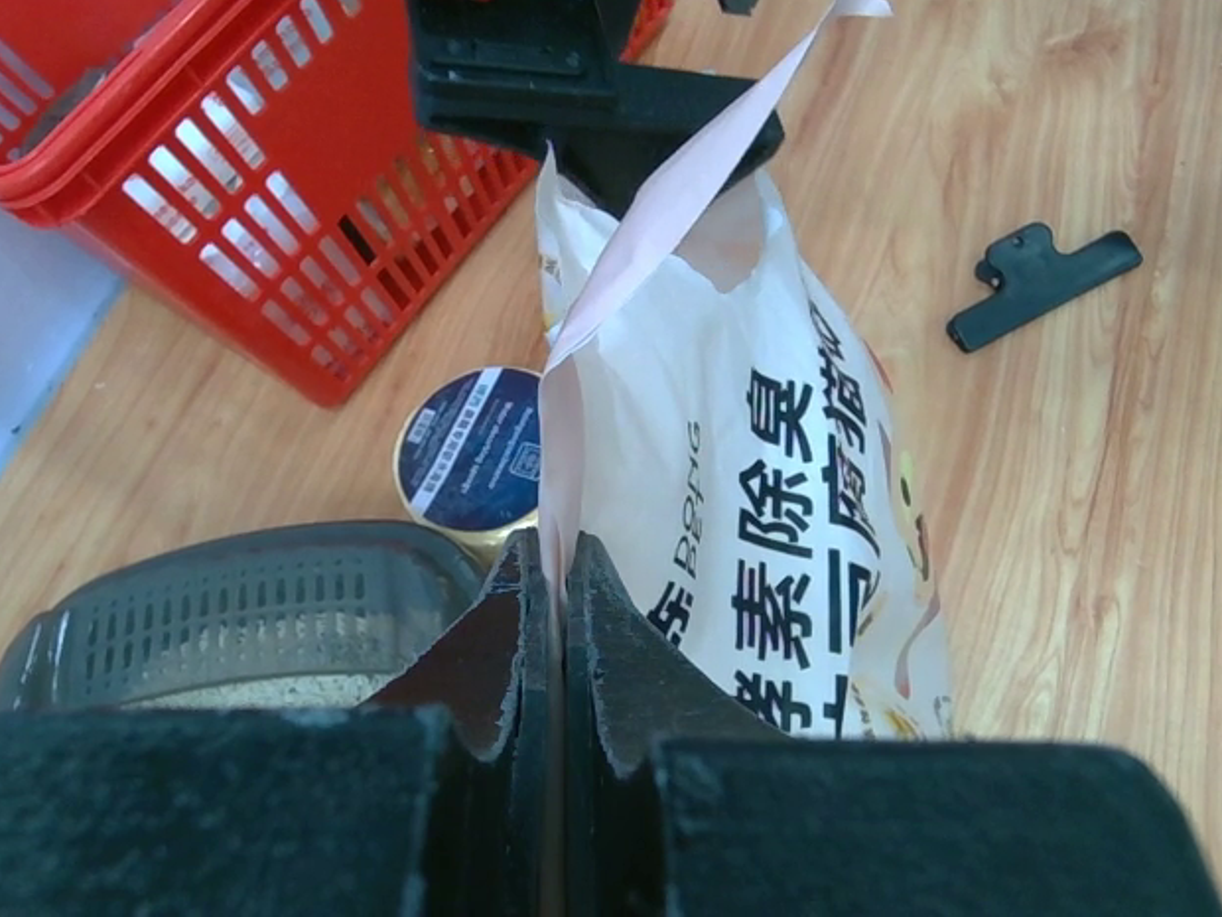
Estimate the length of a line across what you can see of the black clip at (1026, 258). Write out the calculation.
True span ≈ 4.4 cm
Edge pixels: (1013, 232), (1052, 308)
Span in pixels = √((1052 - 1013)² + (308 - 232)²) = 85 px
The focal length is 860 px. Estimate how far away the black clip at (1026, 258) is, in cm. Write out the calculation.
Depth = focal length · true span / span in pixels = 860 · 4.4 / 85 = 44.5 cm
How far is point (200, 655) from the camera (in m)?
0.390
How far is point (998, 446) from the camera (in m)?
0.409
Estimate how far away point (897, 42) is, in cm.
54.3
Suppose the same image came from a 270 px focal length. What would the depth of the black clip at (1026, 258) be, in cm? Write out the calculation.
Depth = focal length · true span / span in pixels = 270 · 4.4 / 85 = 14.0 cm
